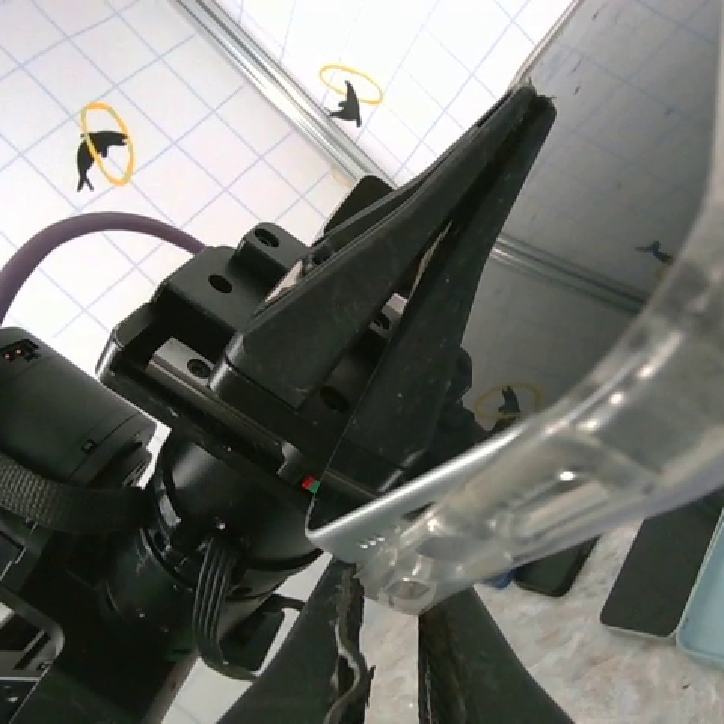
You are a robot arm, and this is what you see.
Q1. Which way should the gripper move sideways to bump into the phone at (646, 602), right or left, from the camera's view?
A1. right

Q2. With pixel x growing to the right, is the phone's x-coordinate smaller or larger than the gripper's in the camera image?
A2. larger

